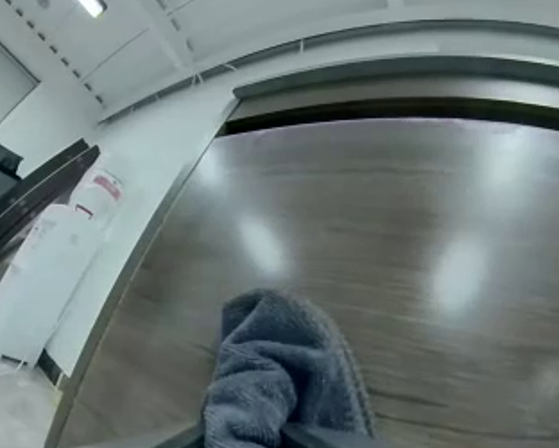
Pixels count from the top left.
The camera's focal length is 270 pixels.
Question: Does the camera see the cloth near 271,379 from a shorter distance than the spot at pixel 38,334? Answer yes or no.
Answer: yes

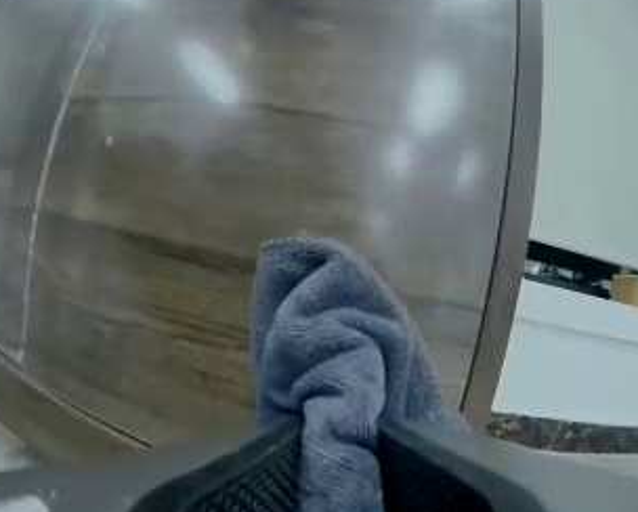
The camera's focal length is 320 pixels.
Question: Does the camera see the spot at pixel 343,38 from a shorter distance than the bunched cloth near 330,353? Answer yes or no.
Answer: no

